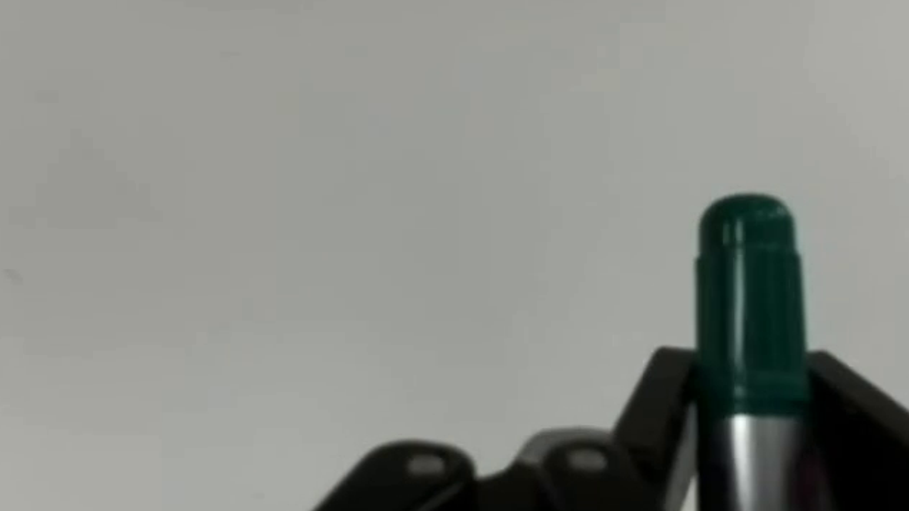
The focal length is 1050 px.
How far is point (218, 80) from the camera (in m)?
0.279
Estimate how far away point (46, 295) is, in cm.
25.5
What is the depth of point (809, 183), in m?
0.291
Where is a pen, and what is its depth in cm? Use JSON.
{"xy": [752, 295], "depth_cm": 15.2}
